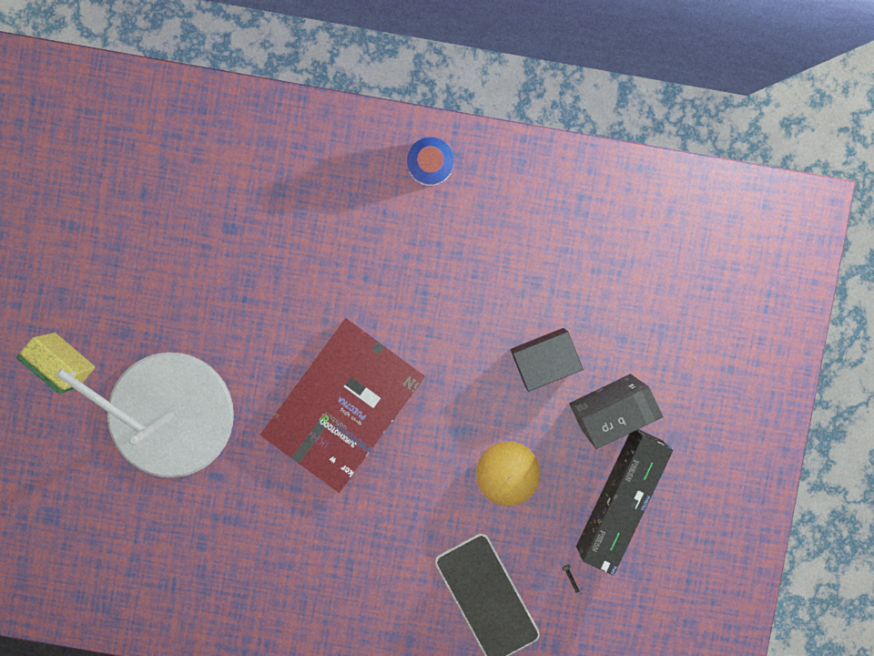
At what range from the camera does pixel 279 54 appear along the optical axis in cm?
289.6

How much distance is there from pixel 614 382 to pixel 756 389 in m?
0.178

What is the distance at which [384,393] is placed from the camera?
1980 millimetres

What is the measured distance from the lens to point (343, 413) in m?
1.982

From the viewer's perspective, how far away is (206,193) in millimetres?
1992

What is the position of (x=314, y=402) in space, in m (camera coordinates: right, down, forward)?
(-0.150, 0.091, 1.981)

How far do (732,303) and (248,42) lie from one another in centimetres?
123.2

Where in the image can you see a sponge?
(53,360)

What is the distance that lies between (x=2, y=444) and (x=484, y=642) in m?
0.648

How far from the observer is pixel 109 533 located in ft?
6.616

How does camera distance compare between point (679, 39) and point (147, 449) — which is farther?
point (679, 39)

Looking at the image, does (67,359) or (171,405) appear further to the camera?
(171,405)

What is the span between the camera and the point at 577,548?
200.0 centimetres

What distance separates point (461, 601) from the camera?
2015 millimetres

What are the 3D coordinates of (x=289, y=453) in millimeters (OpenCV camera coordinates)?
(-181, 153, 1984)

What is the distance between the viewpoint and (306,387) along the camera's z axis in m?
1.980

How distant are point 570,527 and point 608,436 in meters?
0.222

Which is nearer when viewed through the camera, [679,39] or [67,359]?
[67,359]
